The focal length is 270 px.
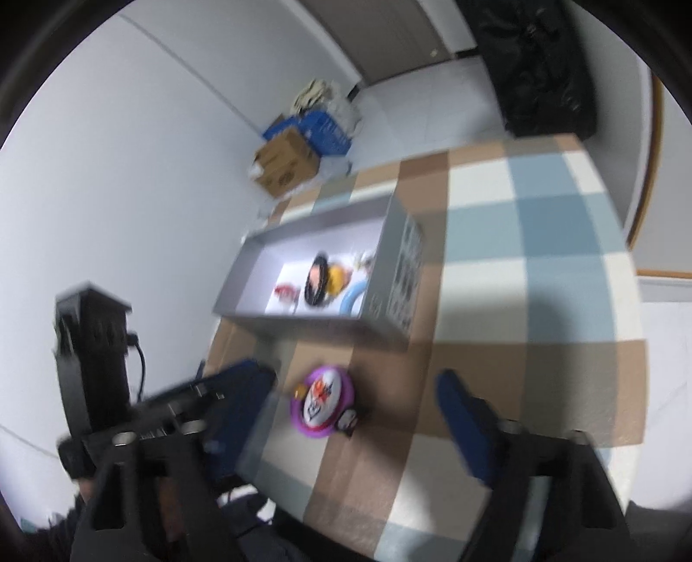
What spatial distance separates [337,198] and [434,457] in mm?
305

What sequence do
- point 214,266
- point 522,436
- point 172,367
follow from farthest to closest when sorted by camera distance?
point 214,266 > point 172,367 > point 522,436

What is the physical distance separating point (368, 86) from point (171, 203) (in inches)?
81.81

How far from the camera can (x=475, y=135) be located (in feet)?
2.818

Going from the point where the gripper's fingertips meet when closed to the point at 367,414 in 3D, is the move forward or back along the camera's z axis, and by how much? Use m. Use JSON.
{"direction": "forward", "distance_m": 0.043}

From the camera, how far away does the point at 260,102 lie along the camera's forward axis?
111.7 centimetres

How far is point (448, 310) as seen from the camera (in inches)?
6.98

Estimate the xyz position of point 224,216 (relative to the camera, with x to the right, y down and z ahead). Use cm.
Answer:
(-56.9, -37.2, 104.1)

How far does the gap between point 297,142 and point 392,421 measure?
1.170 metres

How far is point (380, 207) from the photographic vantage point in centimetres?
18.9

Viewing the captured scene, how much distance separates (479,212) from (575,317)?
0.118 meters

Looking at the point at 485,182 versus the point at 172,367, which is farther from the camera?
the point at 172,367

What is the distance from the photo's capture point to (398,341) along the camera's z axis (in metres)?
0.170

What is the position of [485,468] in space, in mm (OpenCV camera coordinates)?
(39, 50, 61)

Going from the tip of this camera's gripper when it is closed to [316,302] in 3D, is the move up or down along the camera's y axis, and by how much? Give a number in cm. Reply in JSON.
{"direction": "up", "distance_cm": 3.5}

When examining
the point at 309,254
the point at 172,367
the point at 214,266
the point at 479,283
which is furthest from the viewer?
the point at 214,266

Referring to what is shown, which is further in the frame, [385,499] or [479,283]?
[479,283]

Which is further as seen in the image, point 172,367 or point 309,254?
point 172,367

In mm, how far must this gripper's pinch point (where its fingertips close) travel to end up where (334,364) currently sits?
83

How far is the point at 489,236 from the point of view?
0.603 ft

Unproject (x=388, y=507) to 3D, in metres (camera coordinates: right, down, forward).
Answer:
(0.022, 0.131, 0.130)

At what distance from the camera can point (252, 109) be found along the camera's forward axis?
3.560 ft

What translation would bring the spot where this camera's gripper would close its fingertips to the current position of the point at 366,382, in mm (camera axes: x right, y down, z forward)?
(9, 22, 56)

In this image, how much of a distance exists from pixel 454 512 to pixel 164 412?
0.548ft

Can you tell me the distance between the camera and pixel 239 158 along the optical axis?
3.497ft

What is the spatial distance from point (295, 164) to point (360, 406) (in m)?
1.106

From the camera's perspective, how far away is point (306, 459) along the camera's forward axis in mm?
177
